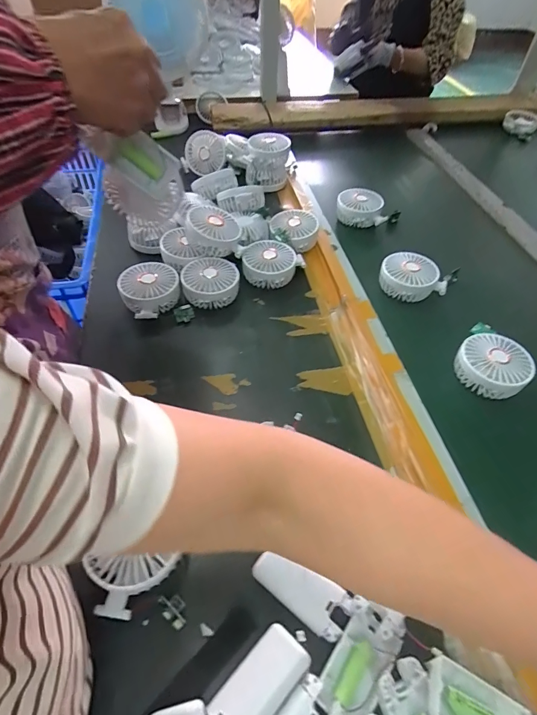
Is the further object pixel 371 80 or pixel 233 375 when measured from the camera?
pixel 371 80

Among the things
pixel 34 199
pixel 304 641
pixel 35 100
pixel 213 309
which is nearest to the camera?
pixel 35 100

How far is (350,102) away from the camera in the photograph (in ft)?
3.524

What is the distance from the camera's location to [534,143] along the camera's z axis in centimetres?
107.1

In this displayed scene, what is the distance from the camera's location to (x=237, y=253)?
2.052 feet

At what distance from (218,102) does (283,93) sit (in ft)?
0.632

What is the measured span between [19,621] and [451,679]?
1.021 feet

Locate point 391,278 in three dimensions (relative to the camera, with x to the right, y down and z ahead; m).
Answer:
(0.200, -0.129, 0.616)

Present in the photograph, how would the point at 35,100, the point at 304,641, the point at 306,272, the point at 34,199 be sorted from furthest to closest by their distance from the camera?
1. the point at 34,199
2. the point at 306,272
3. the point at 304,641
4. the point at 35,100

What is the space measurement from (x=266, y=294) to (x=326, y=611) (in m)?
0.452

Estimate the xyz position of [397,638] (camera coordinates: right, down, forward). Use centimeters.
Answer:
(11.3, 24.8, 33.4)

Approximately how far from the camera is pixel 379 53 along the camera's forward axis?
1169 mm

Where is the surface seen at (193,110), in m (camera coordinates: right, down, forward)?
(-0.222, -0.730, 1.123)

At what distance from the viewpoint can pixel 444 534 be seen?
8.07 inches

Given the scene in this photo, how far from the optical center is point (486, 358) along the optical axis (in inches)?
19.48

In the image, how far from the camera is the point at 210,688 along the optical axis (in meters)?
0.310

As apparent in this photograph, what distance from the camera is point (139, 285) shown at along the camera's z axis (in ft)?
1.875

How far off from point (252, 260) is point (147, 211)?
0.674 feet

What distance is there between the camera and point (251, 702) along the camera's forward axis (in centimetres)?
29.1

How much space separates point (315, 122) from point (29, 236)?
872 mm

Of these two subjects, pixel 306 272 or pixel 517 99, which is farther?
pixel 517 99

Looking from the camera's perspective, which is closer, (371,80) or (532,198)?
(532,198)

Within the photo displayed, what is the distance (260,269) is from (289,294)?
2.59 inches
